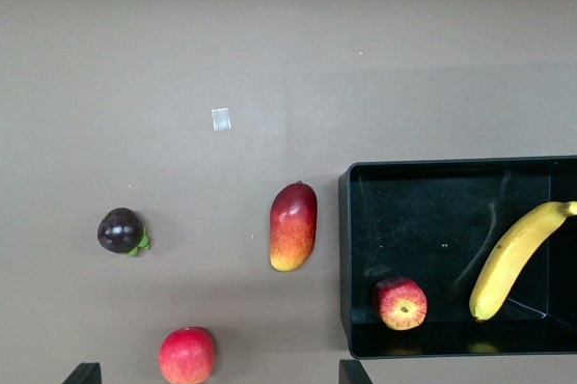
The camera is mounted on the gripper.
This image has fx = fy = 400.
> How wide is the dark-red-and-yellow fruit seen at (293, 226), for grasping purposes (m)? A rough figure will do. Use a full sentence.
A grasp on the dark-red-and-yellow fruit seen at (293, 226) requires a jaw opening of about 0.06 m.
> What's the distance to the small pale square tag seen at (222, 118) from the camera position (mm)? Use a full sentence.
The small pale square tag seen at (222, 118) sits 571 mm from the camera.
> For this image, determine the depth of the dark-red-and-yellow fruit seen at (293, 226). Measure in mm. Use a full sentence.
In this image, the depth of the dark-red-and-yellow fruit seen at (293, 226) is roughly 524 mm.
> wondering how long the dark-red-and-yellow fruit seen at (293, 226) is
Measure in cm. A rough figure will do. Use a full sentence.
Along its longest axis, the dark-red-and-yellow fruit seen at (293, 226) measures 12 cm.
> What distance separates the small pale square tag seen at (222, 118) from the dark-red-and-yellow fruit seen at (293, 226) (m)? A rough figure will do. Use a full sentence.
The dark-red-and-yellow fruit seen at (293, 226) lies at a distance from the small pale square tag seen at (222, 118) of about 0.19 m.
